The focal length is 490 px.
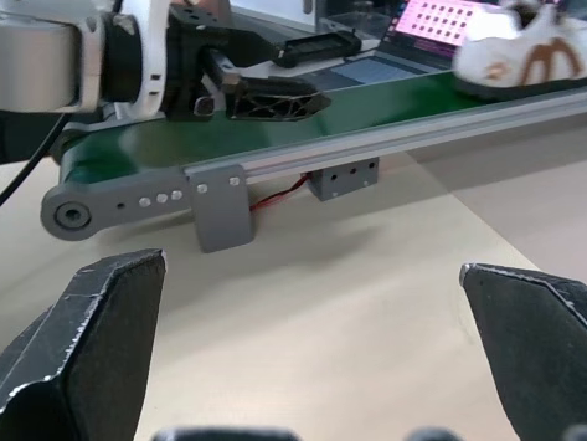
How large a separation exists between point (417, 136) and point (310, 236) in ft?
0.39

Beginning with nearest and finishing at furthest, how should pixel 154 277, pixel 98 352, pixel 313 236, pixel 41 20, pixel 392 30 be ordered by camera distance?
1. pixel 98 352
2. pixel 154 277
3. pixel 41 20
4. pixel 313 236
5. pixel 392 30

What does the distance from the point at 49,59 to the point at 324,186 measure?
23.1 centimetres

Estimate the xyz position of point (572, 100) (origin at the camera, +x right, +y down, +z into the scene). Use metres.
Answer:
(0.245, -0.106, 0.438)

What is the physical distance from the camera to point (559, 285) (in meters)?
0.08

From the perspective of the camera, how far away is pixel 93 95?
0.894 ft

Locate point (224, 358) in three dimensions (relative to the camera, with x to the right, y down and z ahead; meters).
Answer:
(-0.041, 0.082, 0.288)

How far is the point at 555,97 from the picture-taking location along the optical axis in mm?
432

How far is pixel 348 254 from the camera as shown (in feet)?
1.21

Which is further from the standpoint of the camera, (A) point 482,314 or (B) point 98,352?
(A) point 482,314

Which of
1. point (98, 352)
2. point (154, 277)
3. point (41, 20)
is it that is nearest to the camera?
point (98, 352)

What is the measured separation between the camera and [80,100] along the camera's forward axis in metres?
0.28

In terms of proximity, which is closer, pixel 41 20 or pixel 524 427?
pixel 524 427

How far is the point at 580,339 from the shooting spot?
69 millimetres

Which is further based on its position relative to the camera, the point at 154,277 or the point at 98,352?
the point at 154,277

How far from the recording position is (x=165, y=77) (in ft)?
0.92

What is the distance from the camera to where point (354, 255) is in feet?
1.20

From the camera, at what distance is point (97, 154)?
359mm

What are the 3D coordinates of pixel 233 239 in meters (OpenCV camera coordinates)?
(-0.045, 0.014, 0.373)

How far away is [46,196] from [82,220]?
2.6 centimetres

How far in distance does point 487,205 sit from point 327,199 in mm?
134

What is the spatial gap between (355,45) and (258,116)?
739mm

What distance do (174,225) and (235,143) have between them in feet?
0.28
